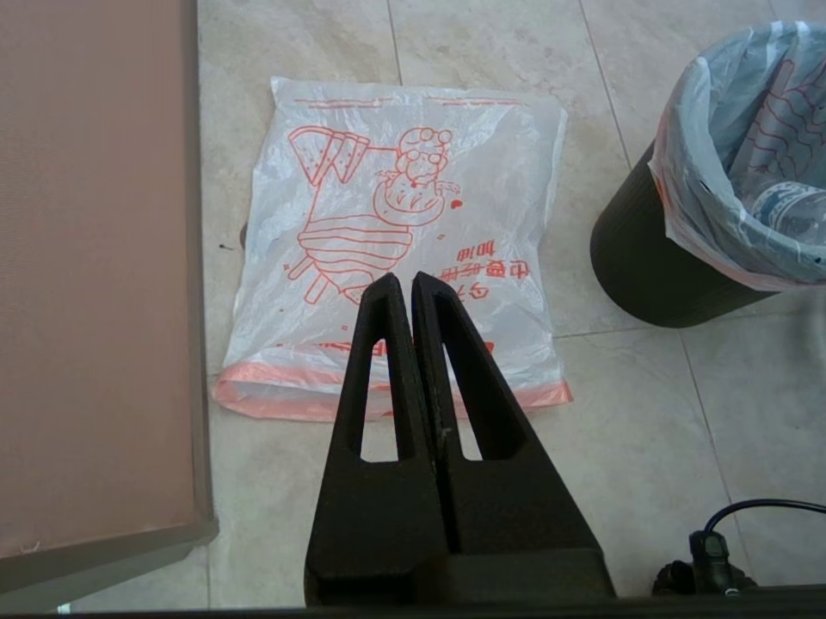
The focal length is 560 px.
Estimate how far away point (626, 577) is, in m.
0.626
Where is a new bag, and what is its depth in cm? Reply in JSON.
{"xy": [394, 214], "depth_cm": 72.4}
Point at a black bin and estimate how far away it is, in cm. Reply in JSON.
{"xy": [657, 275], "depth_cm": 62.8}
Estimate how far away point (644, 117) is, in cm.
84.3
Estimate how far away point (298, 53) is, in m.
0.855
